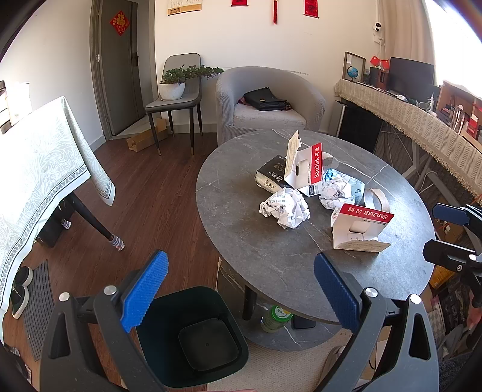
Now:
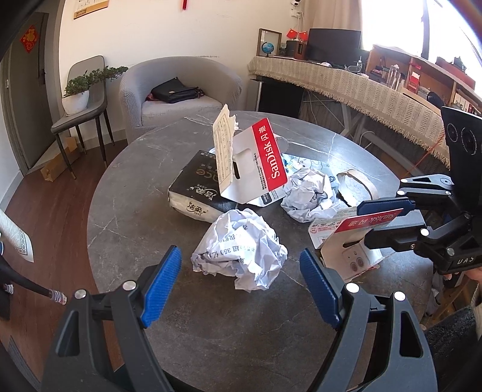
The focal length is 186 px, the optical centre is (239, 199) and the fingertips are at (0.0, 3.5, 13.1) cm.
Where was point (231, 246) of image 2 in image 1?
[282, 199]
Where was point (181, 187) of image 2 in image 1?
[263, 171]
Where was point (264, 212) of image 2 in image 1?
[308, 199]
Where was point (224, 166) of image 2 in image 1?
[289, 165]
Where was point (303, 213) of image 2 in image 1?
[327, 202]
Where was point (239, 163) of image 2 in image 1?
[300, 167]
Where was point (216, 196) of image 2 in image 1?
[281, 180]
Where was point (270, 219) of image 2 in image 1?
[311, 204]
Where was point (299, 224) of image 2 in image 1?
[326, 211]
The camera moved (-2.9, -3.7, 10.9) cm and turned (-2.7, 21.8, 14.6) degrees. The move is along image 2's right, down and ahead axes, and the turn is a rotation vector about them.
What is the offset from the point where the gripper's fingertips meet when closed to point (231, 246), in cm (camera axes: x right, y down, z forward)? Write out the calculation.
In image 1: (282, 199)
Lens distortion: small
Without the rotation = (282, 199) rotated by (2.7, -21.8, -14.6) degrees = (209, 189)
Parallax in y = 189 - 246 = -57 px
Pixels from centre = 189 - 199 = -10 px
Depth = (focal length * move down - pixels from centre * move ahead) / parallax = (186 * (-3.7) - (-10) * 10.9) / (-57) = (-688.2 - (-109)) / (-57) = -579.2 / (-57) = 10.2 cm
Right of the camera = (x - centre x) * depth / focal length = (231 - 239) * 10.2 / 186 = -0.4 cm
Down from the camera = (y - centre y) * depth / focal length = (246 - 199) * 10.2 / 186 = 2.6 cm
From the fingertips = (right, down, depth) - fingertips = (-0.4, 2.6, 10.2) - (0.0, 3.5, 13.1) = (-0.4, -0.9, -2.9) cm
If I closed now, would that point be between the fingertips? maybe
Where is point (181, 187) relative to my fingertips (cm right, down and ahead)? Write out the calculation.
In image 1: (263, 171)
Lens distortion: small
Without the rotation = (263, 171) rotated by (2.7, -21.8, -14.6) degrees = (182, 165)
Parallax in y = 165 - 187 = -22 px
Pixels from centre = 165 - 199 = -34 px
Depth = (focal length * move down - pixels from centre * move ahead) / parallax = (186 * (-3.7) - (-34) * 10.9) / (-22) = (-688.2 - (-370.6)) / (-22) = -317.6 / (-22) = 14.4 cm
Right of the camera ~ -4.7 cm
Down from the camera ~ -1.0 cm
From the fingertips = (right, down, depth) - fingertips = (-4.7, -1.0, 14.4) - (0.0, 3.5, 13.1) = (-4.7, -4.5, 1.3) cm
If I closed now, would that point be between the fingertips? no
